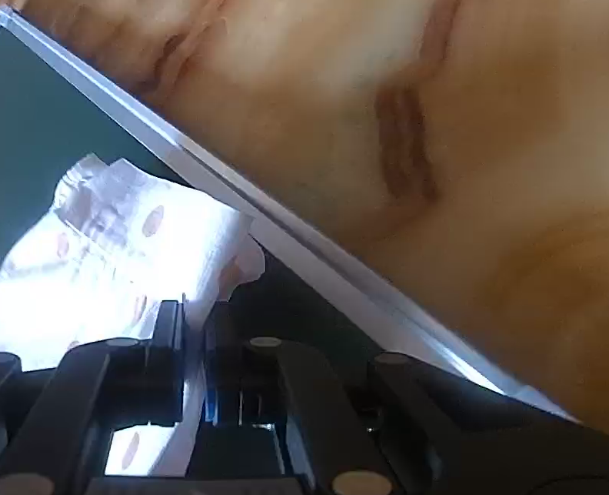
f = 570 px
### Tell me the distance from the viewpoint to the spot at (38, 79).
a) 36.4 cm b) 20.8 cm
a) 36.4 cm

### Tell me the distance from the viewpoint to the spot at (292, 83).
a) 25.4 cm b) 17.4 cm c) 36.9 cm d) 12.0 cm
a) 25.4 cm

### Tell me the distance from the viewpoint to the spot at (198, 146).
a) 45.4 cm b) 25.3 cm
b) 25.3 cm

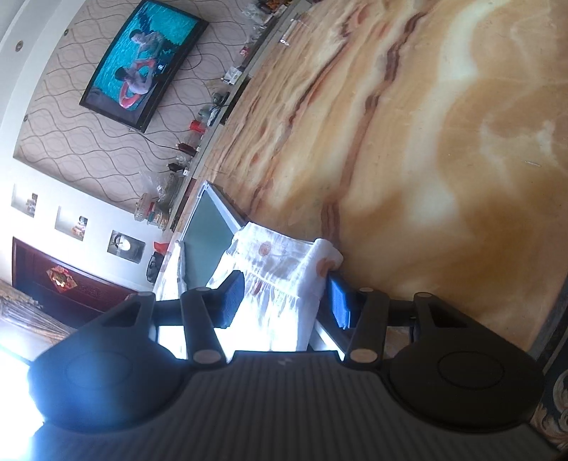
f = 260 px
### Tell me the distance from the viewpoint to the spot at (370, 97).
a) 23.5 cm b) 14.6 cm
a) 23.5 cm

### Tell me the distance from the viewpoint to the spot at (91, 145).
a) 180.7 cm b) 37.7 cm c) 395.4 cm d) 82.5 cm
a) 180.7 cm

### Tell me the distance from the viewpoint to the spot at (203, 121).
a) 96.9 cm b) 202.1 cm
b) 202.1 cm

